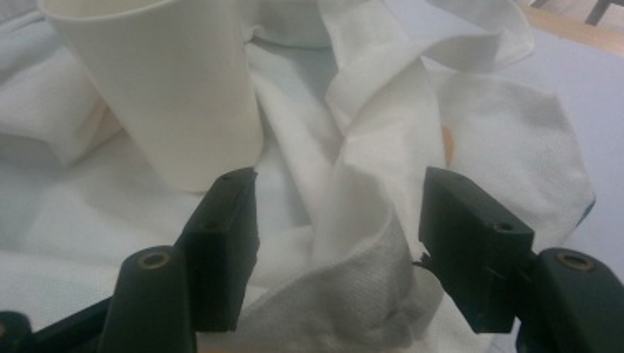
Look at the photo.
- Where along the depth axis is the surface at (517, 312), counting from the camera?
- Close to 7.0 centimetres.
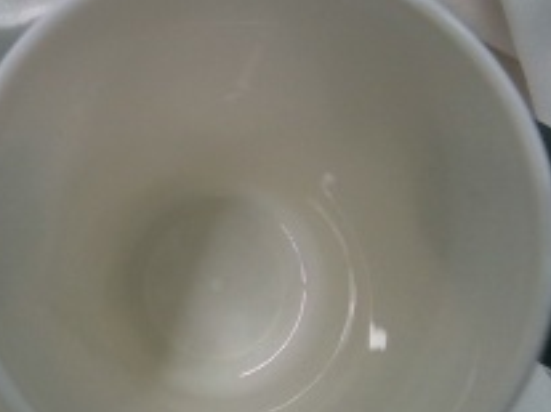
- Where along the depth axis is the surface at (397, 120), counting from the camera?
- Close to 9.8 centimetres.
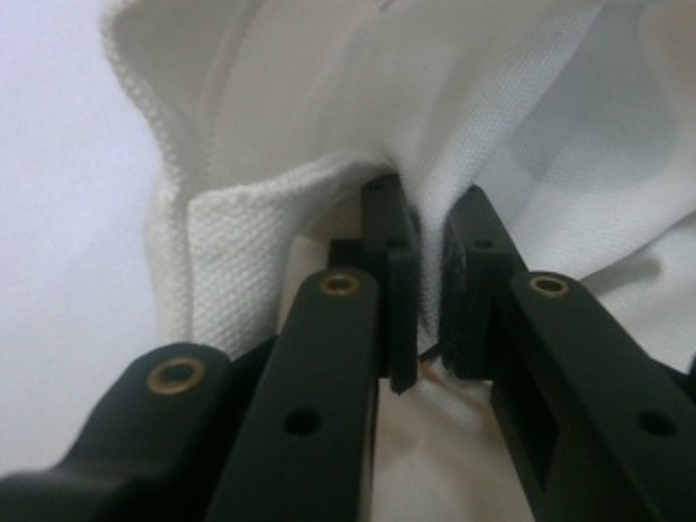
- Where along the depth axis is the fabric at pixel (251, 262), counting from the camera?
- Close to 8.7 centimetres.
